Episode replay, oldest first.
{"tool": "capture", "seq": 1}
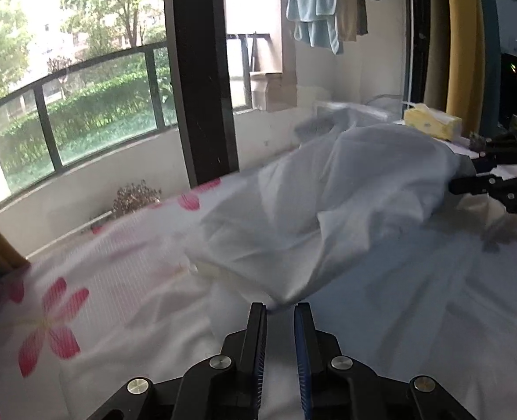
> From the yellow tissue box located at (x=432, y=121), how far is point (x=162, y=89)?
163 cm
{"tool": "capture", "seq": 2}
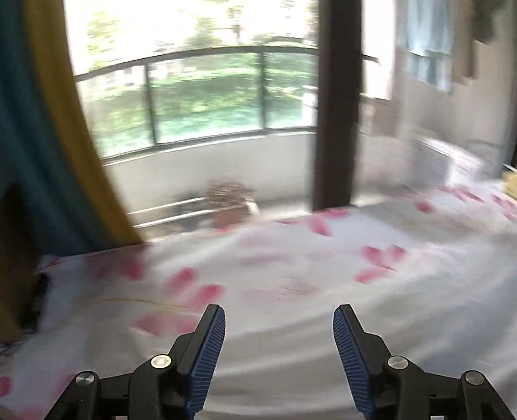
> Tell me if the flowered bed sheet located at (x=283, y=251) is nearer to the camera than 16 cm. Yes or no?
No
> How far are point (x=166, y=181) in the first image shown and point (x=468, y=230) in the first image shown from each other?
177 cm
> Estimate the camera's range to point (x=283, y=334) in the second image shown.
21 cm
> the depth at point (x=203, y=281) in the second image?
27 cm
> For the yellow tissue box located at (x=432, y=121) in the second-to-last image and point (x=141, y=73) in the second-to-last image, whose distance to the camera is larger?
Point (x=141, y=73) in the second-to-last image
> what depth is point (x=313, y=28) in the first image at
122 cm
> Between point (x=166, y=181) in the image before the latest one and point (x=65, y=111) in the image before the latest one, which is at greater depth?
Point (x=166, y=181) in the image before the latest one
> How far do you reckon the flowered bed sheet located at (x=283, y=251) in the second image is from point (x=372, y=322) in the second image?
14 cm
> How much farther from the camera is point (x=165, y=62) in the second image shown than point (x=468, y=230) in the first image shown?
121 cm
